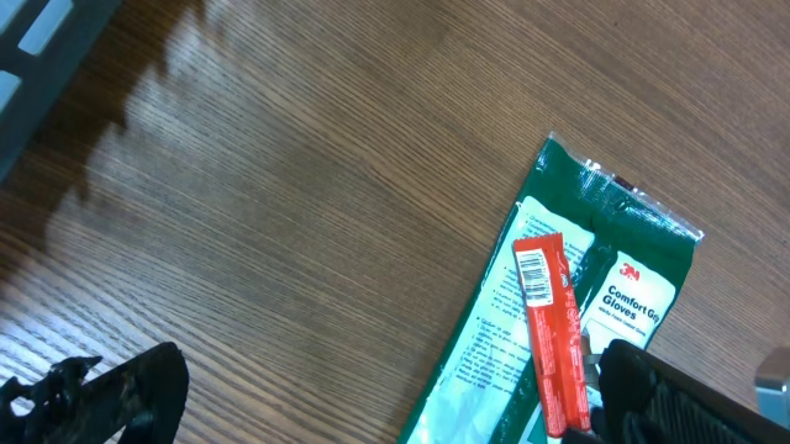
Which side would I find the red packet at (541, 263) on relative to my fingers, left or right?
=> Going by the photo, right.
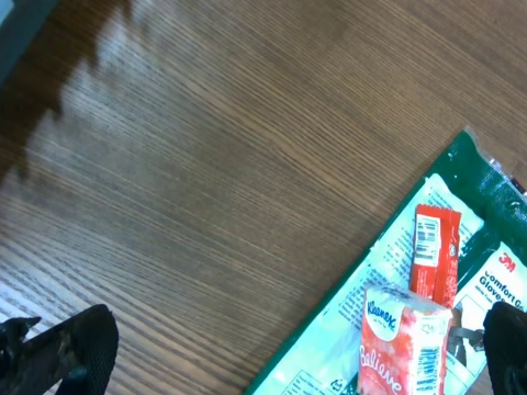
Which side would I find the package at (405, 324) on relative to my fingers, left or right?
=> Going by the photo, right.
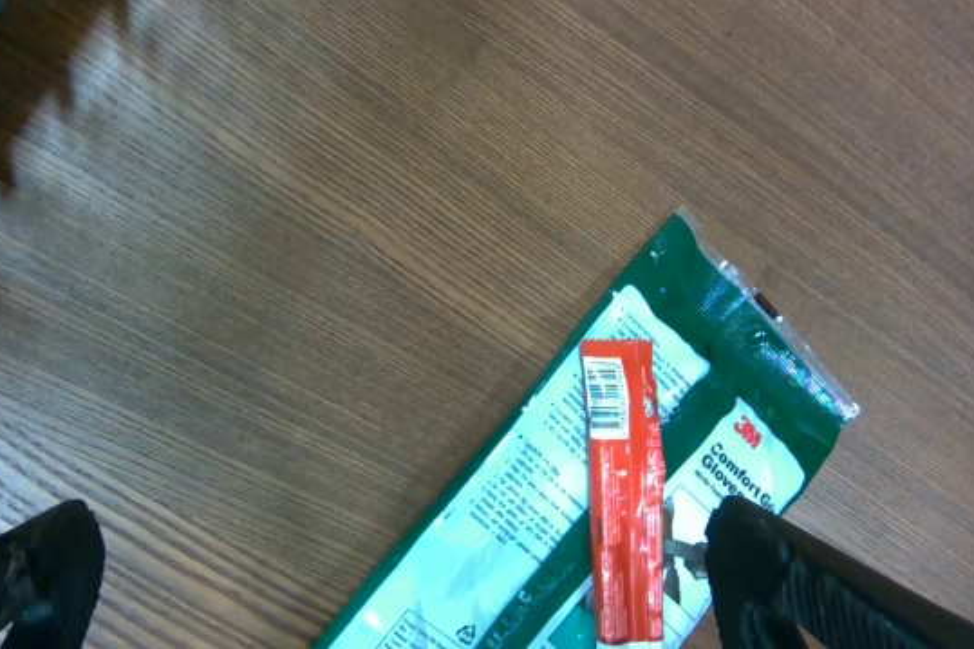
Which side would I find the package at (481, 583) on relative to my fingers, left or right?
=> Going by the photo, right.
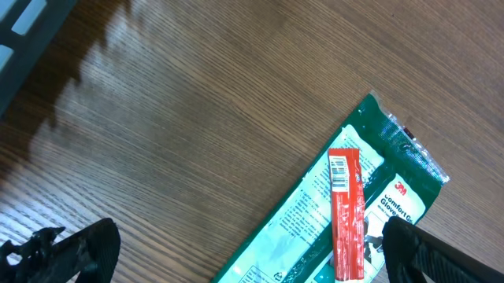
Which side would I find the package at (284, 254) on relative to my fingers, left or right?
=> Going by the photo, right.
